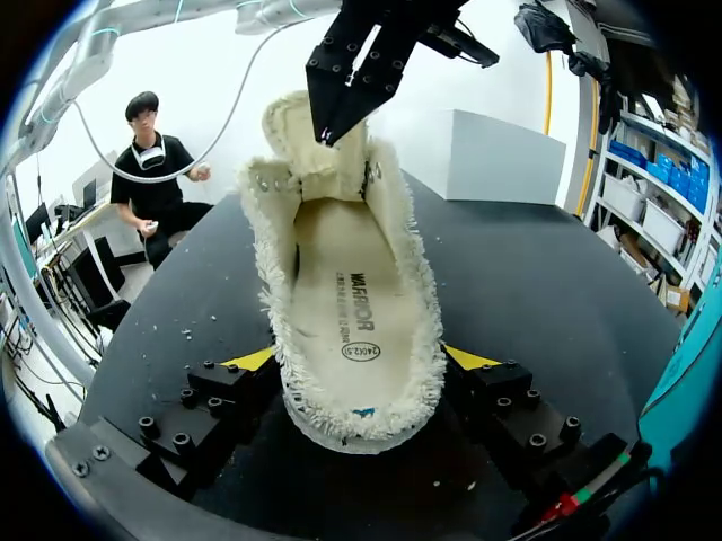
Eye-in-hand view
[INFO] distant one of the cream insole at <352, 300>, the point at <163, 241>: the point at <163, 241>
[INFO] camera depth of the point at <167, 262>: 212mm
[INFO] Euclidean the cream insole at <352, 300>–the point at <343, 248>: 45mm
